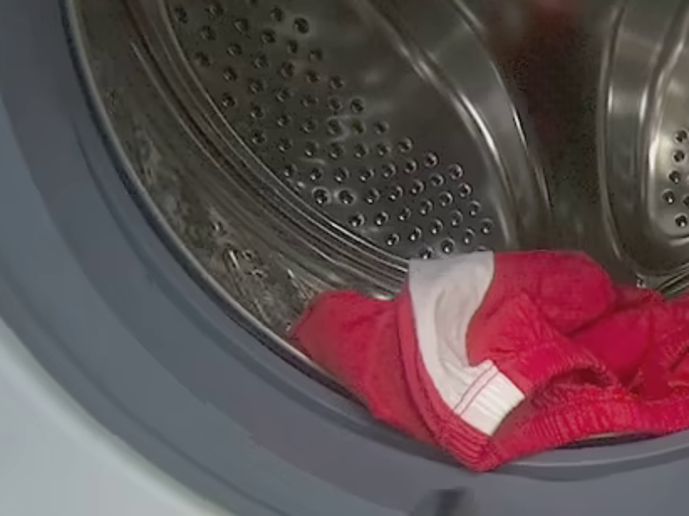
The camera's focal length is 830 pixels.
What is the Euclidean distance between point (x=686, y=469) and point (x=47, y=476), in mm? about 210 mm
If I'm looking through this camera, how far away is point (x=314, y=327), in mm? about 342 mm
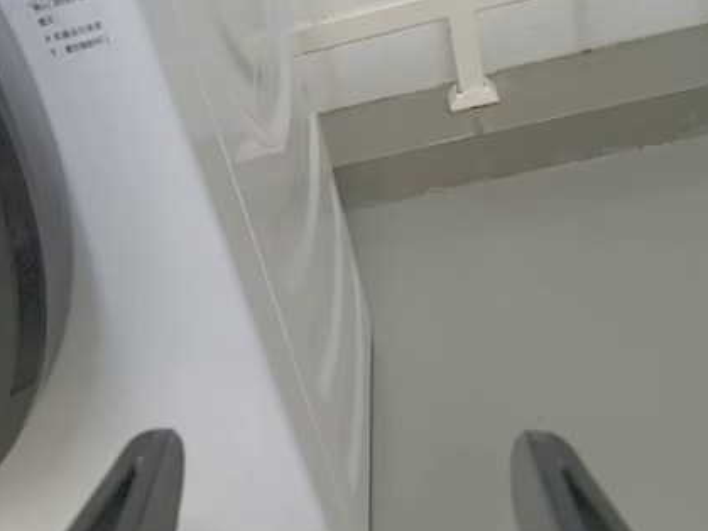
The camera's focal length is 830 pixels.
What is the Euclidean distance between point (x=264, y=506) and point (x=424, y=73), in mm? about 894 mm
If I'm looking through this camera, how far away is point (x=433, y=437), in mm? about 774 mm
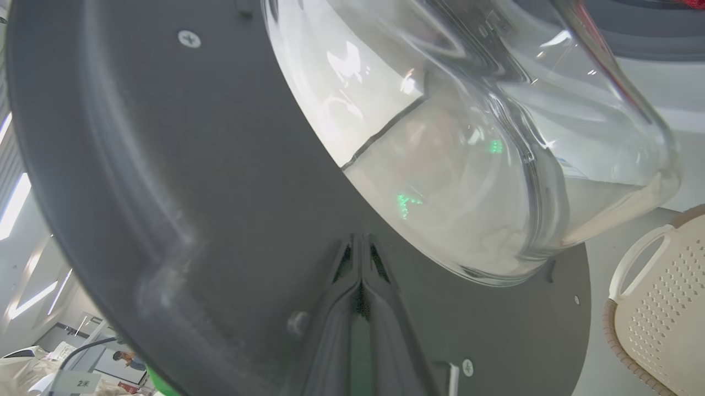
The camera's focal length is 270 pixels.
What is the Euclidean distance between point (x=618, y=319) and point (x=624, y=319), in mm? about 11 mm
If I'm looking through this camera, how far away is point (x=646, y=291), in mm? about 306 mm
